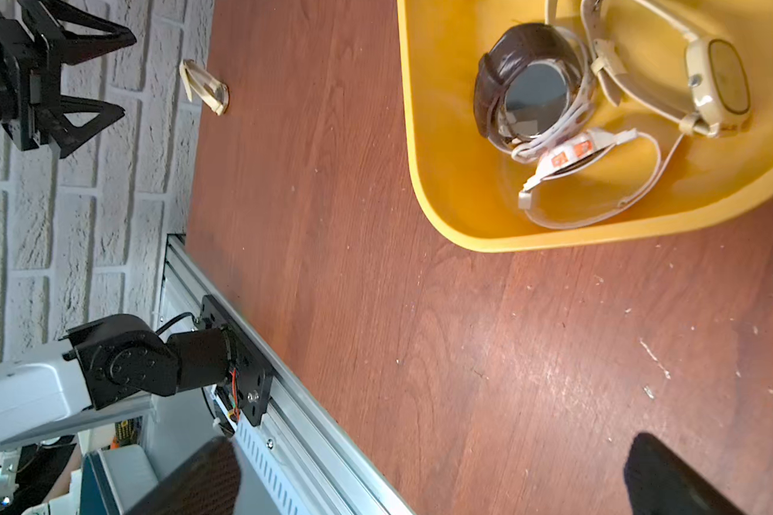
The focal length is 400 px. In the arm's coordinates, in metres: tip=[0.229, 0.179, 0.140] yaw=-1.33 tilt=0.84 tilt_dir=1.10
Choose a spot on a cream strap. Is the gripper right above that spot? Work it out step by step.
Cream strap: at (611, 71)
Spot straight below the gripper: (614, 356)
Error right in the image ≈ 0.006 m
Error up in the image ≈ 0.126 m
Image right, in the arm's axes = (cos(yaw), sin(yaw)) = (cos(-1.33), sin(-1.33)) = (0.238, -0.971)
Image up, in the arm's axes = (-sin(yaw), cos(yaw)) = (0.971, 0.238)
Move = error right * image right + error up * image up = 0.006 * (0.238, -0.971) + 0.126 * (0.971, 0.238) = (0.124, 0.024) m
Goal = tip + move = (0.229, 0.179) + (0.124, 0.024) = (0.353, 0.203) m
Length of the move = sqrt(0.124^2 + 0.024^2) = 0.126 m
Lined up (within 0.02 m)? 0.126 >= 0.02, so no
